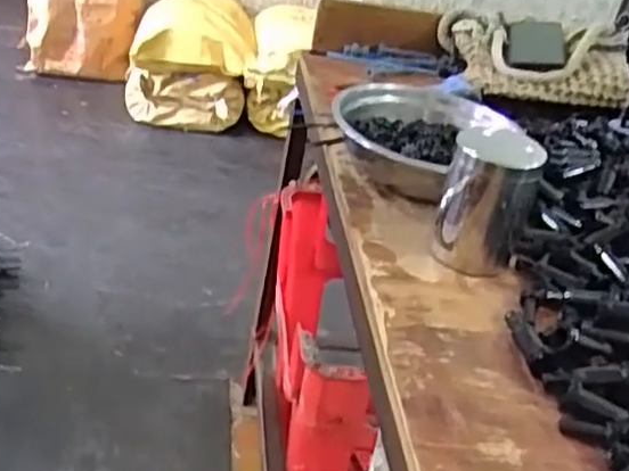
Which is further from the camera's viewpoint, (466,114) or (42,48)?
(42,48)

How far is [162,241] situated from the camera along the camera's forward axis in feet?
5.991

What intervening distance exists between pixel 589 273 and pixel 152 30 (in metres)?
1.821

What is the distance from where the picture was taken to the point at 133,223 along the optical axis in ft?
6.068

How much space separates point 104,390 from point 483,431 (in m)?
1.072

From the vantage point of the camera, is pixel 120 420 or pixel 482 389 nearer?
pixel 482 389

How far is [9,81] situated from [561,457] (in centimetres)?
233.2

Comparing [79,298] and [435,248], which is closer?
[435,248]

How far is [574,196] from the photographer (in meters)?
0.823

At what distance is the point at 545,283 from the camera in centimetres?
68.4

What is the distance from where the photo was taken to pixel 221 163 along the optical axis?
7.114ft

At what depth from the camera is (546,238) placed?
2.452 feet

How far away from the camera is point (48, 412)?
1.388 meters

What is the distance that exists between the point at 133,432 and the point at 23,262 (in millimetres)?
540

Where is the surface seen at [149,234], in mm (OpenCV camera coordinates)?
(-415, -3, 1823)

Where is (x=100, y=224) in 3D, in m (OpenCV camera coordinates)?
(-0.540, -0.028, 1.822)

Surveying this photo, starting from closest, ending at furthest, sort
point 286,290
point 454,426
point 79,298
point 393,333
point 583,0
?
point 454,426 → point 393,333 → point 286,290 → point 79,298 → point 583,0

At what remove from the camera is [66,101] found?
2.423m

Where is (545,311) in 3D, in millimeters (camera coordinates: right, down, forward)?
(196, 63, 659)

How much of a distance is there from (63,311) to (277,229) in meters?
0.643

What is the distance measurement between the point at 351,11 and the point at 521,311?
62.9 cm

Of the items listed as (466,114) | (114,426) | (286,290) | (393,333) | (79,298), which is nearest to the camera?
(393,333)

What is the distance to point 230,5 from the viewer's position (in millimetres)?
2486
